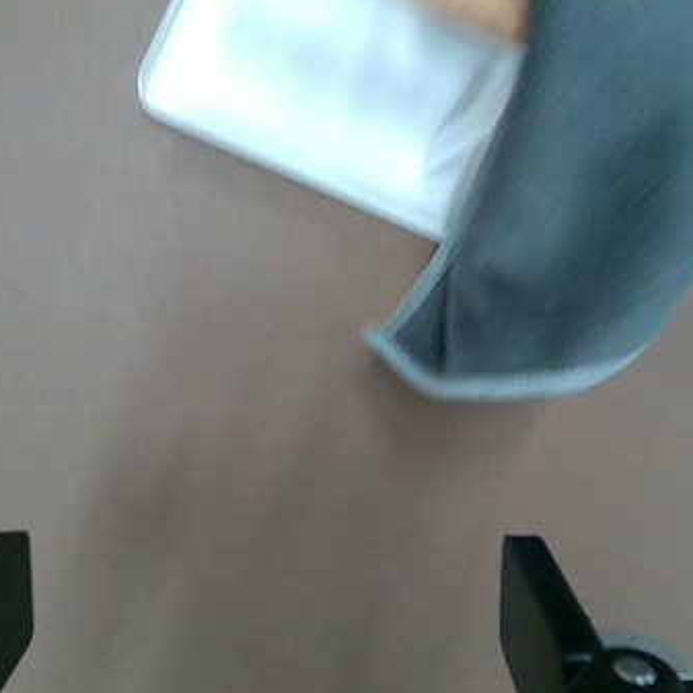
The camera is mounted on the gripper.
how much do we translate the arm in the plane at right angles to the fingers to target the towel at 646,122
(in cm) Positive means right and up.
9.3, 9.1

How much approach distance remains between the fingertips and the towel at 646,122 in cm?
4.5

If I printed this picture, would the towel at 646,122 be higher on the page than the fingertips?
yes

